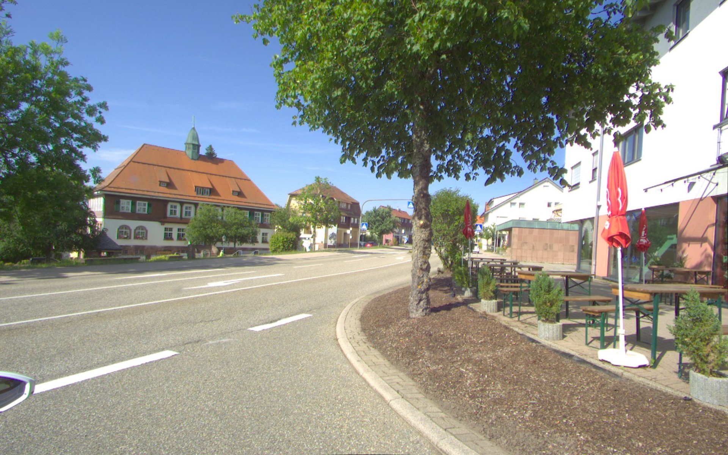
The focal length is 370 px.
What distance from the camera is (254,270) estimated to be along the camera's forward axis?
16.3m

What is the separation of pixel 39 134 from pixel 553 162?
16483mm

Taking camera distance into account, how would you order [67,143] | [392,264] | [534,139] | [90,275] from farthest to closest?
[392,264] > [67,143] > [90,275] > [534,139]

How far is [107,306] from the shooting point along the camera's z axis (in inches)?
307

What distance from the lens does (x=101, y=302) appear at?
8250 millimetres

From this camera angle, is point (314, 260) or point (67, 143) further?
point (314, 260)

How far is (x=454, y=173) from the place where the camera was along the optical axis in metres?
8.02

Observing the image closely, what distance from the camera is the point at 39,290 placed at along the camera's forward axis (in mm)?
9457

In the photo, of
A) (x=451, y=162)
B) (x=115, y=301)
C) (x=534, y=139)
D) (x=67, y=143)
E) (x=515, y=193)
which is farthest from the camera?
(x=515, y=193)

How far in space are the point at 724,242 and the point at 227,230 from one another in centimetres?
5363

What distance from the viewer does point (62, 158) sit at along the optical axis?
47.1 ft

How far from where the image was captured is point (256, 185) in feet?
235

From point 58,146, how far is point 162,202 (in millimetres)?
47964

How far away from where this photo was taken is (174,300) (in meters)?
8.74

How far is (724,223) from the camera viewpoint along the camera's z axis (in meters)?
8.82

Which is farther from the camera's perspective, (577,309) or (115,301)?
(115,301)

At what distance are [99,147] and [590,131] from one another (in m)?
19.5

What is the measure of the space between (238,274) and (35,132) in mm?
8319

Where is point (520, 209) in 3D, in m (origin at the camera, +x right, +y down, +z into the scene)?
(27.21, -4.10, 64.85)

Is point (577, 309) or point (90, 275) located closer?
point (577, 309)

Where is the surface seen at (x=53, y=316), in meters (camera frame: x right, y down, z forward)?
(-5.67, 1.43, 6.79)

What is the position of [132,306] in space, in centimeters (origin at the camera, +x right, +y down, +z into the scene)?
(-492, 147, 790)

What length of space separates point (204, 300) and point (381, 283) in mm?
6372
